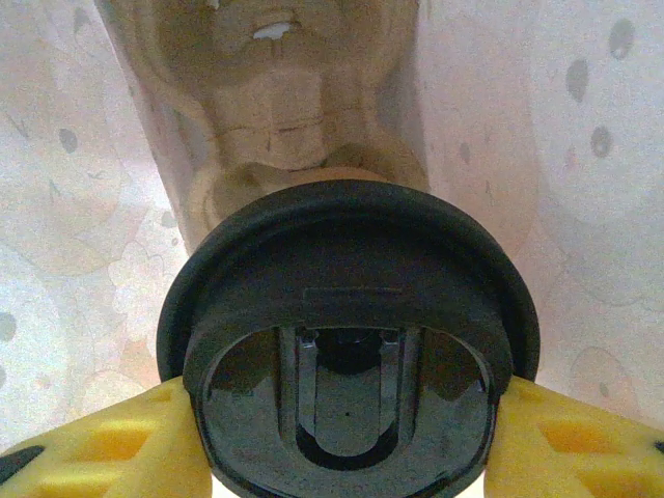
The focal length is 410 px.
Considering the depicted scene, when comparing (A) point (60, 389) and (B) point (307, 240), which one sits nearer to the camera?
(B) point (307, 240)

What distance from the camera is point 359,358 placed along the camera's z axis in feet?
0.248

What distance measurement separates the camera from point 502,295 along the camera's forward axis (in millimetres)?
87

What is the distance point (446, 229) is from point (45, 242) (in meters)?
0.105

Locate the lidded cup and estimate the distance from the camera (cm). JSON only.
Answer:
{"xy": [342, 301], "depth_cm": 6.7}

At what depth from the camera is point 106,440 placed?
0.232ft

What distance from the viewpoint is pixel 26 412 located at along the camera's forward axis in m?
0.100

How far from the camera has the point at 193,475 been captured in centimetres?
7.6

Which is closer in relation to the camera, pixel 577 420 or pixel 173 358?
pixel 577 420

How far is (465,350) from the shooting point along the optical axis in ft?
0.244

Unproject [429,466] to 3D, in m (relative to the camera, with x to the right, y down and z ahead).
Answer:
(0.019, 0.045, 0.084)

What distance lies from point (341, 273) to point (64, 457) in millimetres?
52

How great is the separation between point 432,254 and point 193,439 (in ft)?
0.190

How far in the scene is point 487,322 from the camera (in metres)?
0.073

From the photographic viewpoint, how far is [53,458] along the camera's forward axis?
0.199 ft

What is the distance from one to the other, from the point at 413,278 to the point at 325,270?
0.016 meters

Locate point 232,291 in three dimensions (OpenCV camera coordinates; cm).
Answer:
(-2.0, 0.8, 7.7)
